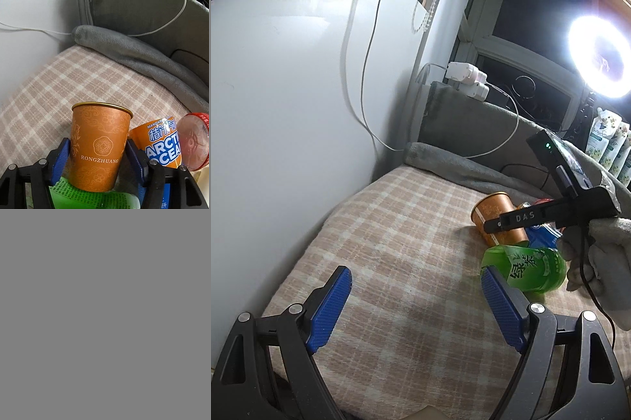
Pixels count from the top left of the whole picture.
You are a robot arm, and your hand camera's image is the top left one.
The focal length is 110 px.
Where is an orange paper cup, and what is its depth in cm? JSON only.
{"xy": [99, 151], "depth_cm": 9.0}
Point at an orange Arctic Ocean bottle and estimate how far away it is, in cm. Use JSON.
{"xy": [163, 140], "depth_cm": 9.3}
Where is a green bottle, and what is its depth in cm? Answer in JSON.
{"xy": [92, 206], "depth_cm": 7.6}
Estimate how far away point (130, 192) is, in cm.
12.2
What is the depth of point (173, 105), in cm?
17.3
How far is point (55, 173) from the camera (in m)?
0.068
